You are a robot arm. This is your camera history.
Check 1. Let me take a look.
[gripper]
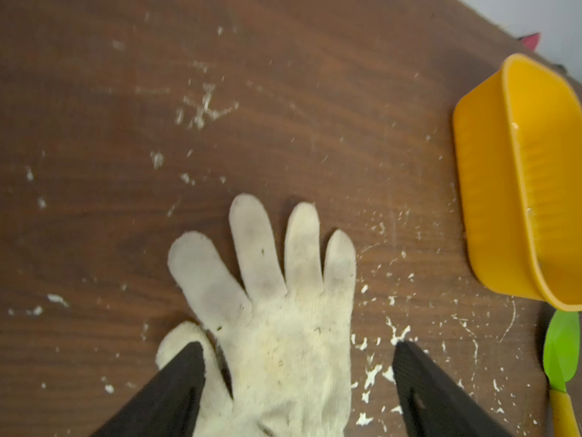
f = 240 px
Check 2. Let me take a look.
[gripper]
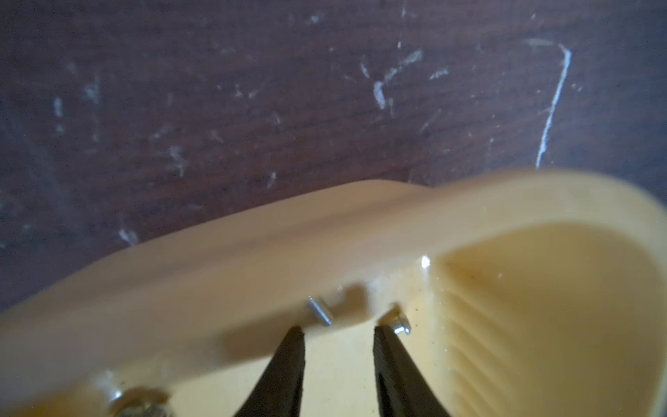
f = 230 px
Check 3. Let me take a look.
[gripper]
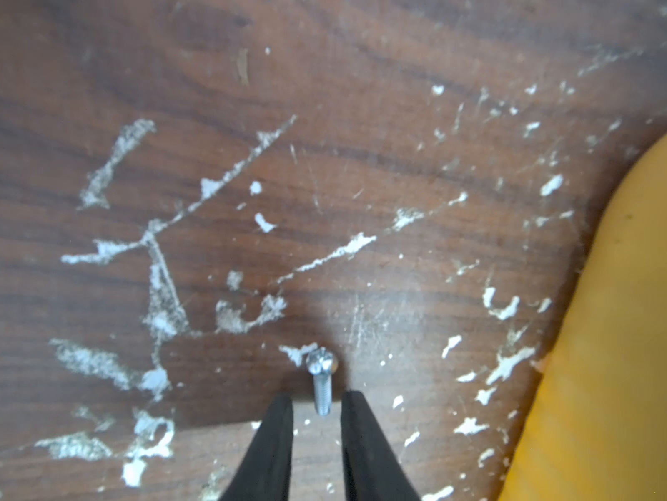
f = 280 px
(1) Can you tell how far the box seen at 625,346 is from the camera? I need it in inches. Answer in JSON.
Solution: {"value_in": 4}
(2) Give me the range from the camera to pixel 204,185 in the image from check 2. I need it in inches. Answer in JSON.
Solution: {"value_in": 3}
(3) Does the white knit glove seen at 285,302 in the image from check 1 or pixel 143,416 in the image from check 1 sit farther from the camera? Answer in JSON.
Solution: {"value": "white knit glove seen at 285,302 in the image from check 1"}
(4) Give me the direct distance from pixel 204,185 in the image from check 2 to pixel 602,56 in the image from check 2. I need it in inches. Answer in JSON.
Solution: {"value_in": 7}
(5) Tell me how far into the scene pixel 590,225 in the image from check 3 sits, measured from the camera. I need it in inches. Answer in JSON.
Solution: {"value_in": 4}
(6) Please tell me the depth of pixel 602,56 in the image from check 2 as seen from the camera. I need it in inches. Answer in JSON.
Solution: {"value_in": 4}
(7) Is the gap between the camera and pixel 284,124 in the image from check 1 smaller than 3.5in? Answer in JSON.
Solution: {"value": false}
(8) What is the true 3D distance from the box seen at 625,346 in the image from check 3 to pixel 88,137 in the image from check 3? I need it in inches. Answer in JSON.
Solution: {"value_in": 6}
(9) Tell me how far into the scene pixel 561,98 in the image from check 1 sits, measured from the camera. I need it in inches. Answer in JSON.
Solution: {"value_in": 11}
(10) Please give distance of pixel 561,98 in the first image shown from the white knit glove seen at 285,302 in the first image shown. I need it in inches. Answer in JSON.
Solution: {"value_in": 16}
